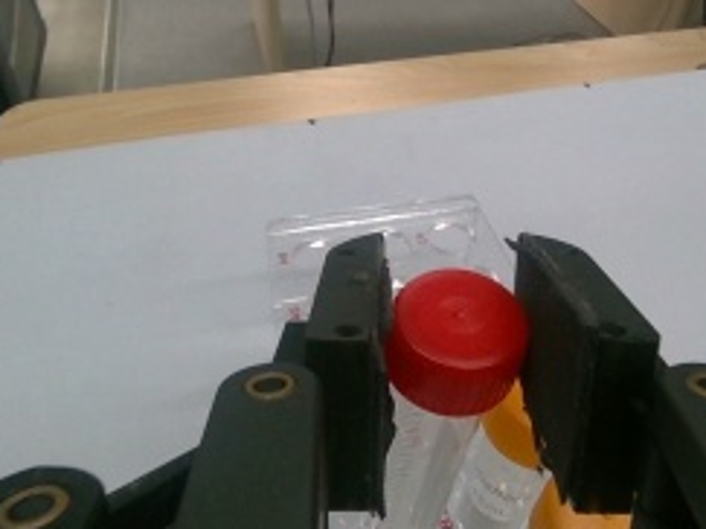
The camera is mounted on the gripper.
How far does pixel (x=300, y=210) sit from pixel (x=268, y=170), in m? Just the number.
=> 0.041
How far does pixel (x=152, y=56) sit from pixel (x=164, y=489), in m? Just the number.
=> 2.018
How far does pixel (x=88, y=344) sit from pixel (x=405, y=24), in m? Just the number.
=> 1.950
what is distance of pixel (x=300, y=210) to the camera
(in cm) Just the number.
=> 34.2
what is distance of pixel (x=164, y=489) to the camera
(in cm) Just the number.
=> 6.9
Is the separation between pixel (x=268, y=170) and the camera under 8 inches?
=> Nope
